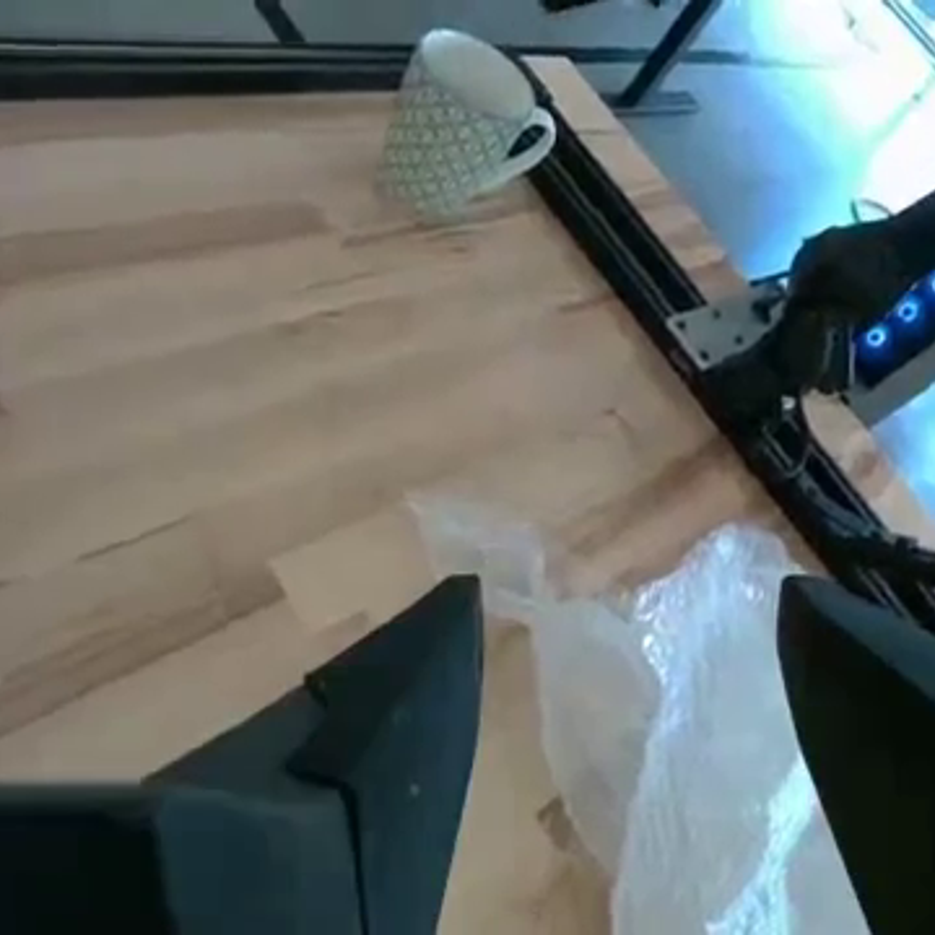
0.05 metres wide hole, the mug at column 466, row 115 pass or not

no

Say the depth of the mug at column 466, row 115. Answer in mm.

543 millimetres

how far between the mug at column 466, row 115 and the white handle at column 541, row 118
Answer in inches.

2.6 inches

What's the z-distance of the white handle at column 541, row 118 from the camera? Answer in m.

0.584 metres

